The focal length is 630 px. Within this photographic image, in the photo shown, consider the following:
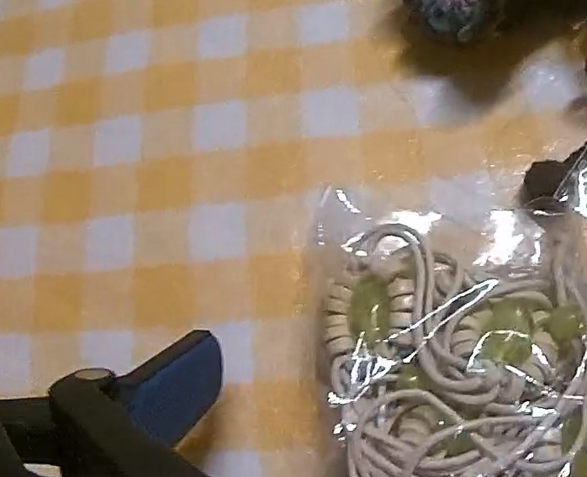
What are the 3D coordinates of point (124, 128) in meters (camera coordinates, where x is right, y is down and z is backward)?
(-0.063, -0.039, -0.221)

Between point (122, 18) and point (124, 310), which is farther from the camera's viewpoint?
point (122, 18)

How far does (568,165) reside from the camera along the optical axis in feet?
0.583

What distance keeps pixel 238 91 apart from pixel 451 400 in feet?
0.435

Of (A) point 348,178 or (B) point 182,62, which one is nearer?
(A) point 348,178

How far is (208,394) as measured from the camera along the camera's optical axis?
141 millimetres

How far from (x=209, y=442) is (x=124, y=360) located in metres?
0.037

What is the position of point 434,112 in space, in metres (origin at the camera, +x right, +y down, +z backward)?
(0.046, -0.042, -0.202)

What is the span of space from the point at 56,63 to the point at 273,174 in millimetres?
110

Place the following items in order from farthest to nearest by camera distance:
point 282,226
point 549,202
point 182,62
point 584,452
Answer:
point 182,62 → point 282,226 → point 549,202 → point 584,452

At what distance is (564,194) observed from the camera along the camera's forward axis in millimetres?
176

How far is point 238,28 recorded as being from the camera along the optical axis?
22.7 centimetres

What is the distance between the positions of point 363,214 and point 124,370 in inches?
3.53

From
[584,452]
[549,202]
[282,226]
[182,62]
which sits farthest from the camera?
[182,62]

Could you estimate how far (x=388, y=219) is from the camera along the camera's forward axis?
0.626 feet

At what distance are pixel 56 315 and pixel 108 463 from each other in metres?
0.132

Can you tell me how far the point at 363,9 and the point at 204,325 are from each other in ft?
0.413

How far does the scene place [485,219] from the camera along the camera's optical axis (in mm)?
183

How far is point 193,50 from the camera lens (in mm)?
228

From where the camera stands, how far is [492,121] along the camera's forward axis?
0.196m

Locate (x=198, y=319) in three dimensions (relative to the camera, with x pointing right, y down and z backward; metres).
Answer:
(-0.029, 0.025, -0.190)

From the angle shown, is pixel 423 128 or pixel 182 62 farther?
pixel 182 62

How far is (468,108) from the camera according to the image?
20.0cm
